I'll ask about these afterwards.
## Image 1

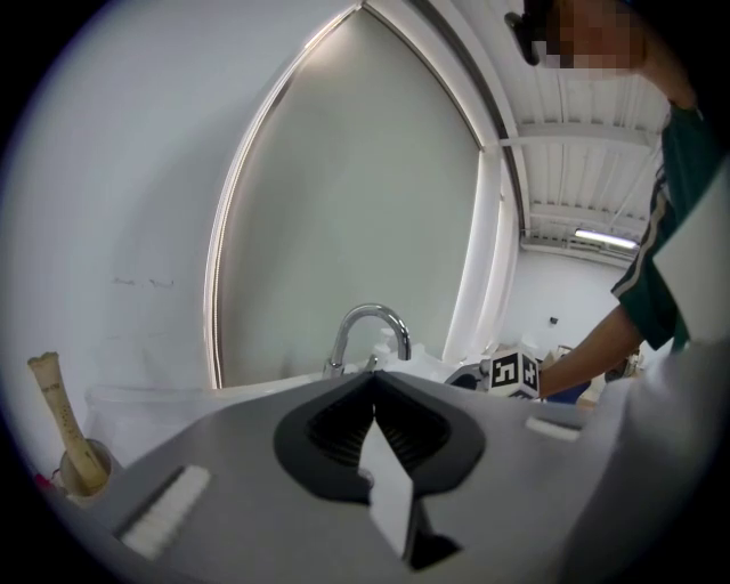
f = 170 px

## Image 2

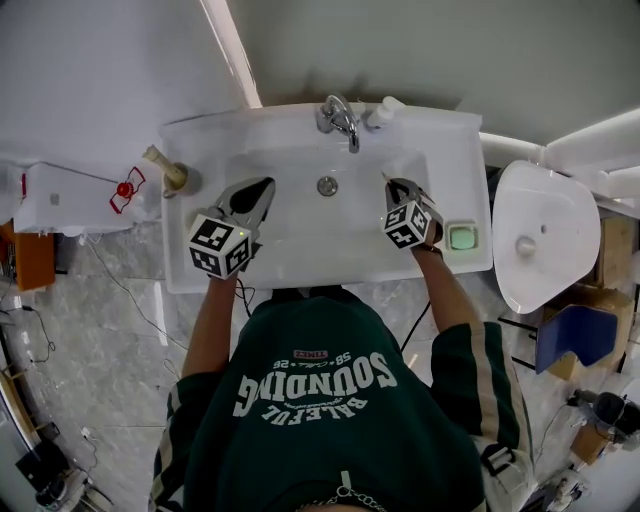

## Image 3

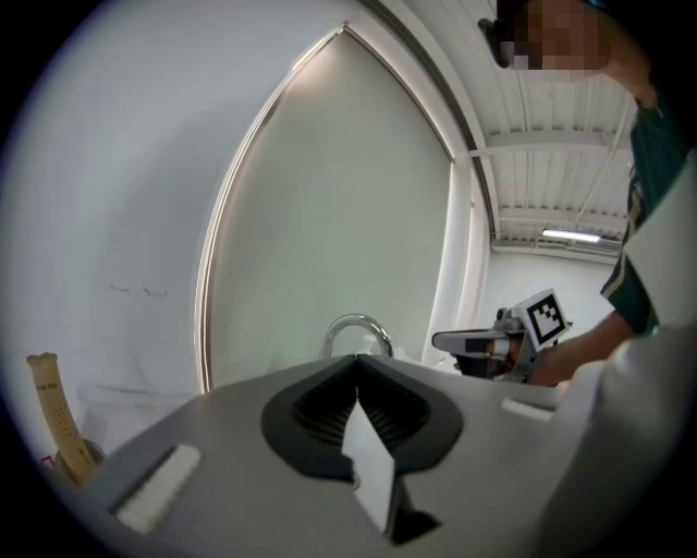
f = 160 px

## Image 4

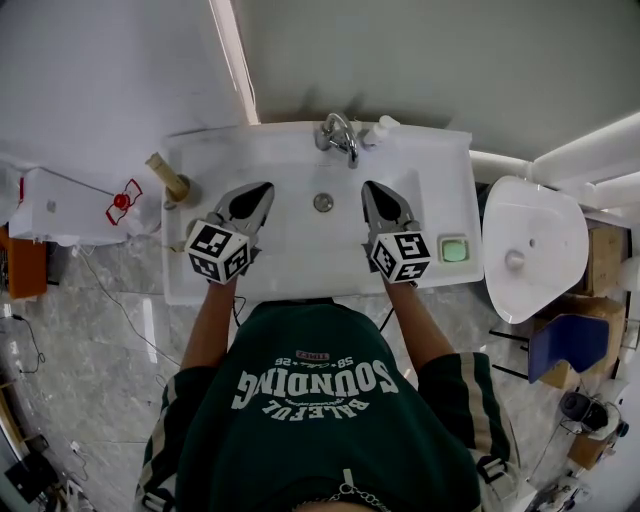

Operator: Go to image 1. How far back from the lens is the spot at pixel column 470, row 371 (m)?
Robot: 0.302 m.
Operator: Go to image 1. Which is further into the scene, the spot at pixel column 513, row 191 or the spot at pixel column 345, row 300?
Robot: The spot at pixel column 513, row 191.
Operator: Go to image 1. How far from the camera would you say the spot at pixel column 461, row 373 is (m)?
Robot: 0.316 m.
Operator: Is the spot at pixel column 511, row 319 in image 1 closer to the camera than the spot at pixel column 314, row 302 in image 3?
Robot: No.
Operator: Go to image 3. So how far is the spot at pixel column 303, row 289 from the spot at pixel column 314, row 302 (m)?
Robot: 0.063 m.
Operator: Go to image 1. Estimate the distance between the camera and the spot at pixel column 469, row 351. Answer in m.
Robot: 1.395 m.
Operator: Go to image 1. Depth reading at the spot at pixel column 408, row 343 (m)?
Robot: 0.278 m.
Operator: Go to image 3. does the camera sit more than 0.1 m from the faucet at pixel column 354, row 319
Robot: Yes.
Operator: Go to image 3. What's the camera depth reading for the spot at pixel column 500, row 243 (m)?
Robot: 3.025 m.
